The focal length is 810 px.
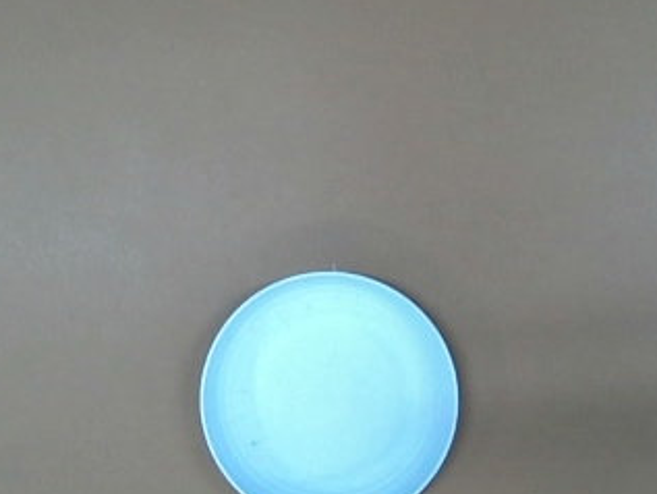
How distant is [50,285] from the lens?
64.8cm

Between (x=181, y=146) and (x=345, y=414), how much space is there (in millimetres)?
249

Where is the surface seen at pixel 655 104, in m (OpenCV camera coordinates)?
(0.261, -0.113, 0.637)

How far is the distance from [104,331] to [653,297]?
1.443 ft

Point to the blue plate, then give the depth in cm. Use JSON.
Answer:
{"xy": [330, 401], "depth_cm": 62.9}

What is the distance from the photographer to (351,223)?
642mm

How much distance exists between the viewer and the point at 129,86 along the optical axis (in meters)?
0.65

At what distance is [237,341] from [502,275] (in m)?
0.22

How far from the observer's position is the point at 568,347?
0.63 meters

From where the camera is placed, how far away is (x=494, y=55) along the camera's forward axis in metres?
0.64

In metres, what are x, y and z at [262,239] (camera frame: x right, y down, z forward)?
(-0.053, -0.005, 0.644)

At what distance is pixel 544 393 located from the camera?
2.076 ft

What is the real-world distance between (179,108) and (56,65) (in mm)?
105

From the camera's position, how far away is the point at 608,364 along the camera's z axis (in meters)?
0.63

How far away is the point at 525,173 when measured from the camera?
639mm
